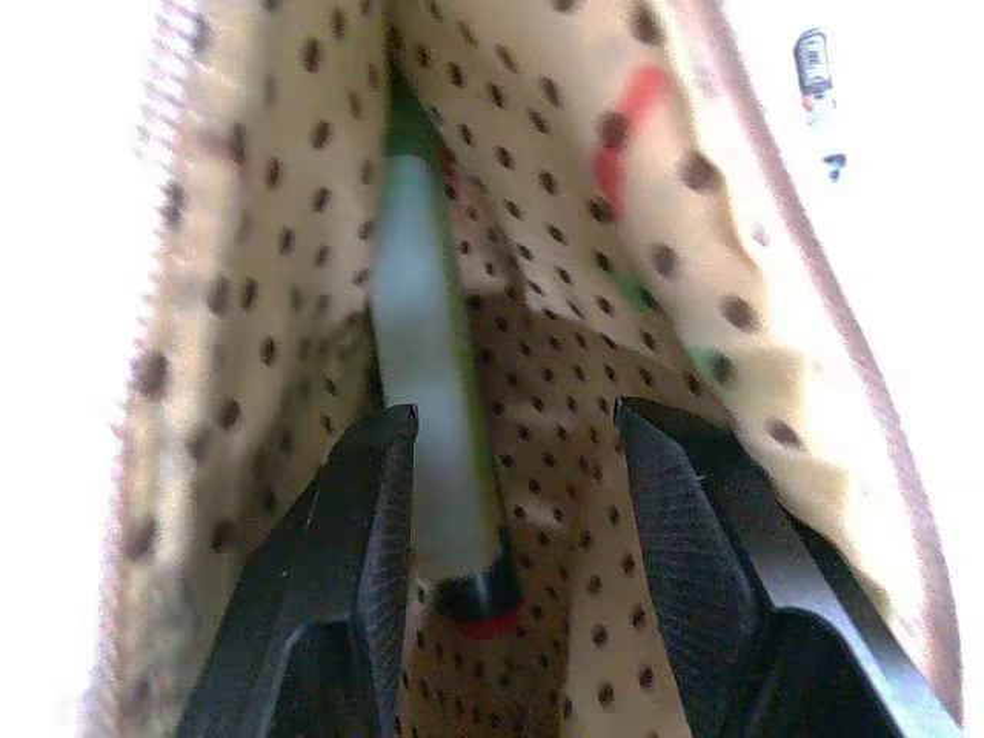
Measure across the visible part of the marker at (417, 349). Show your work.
True span ≈ 2.0 cm
Edges: (379, 357), (470, 340)
Span in the image = √((470 - 379)² + (357 - 340)²) = 93 px
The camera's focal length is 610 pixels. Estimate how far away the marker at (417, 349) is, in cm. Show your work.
Depth = focal length × true span / span in the image = 610 × 2.0 / 93 = 13.1 cm
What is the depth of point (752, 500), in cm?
6.6
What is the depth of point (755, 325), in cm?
6.4
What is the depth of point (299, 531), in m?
0.065
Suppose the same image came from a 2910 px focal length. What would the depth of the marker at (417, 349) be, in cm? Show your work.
Depth = focal length × true span / span in the image = 2910 × 2.0 / 93 = 62.6 cm
